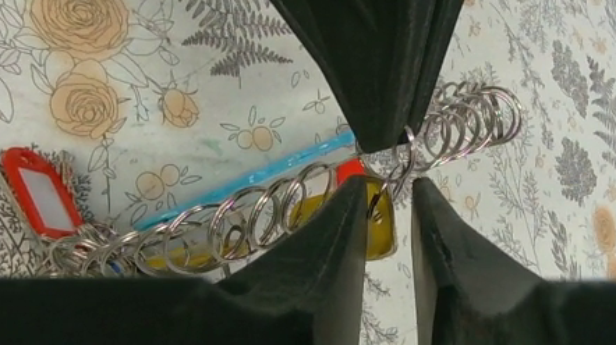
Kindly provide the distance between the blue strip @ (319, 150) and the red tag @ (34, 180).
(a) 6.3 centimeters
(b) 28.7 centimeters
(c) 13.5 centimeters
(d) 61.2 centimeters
c
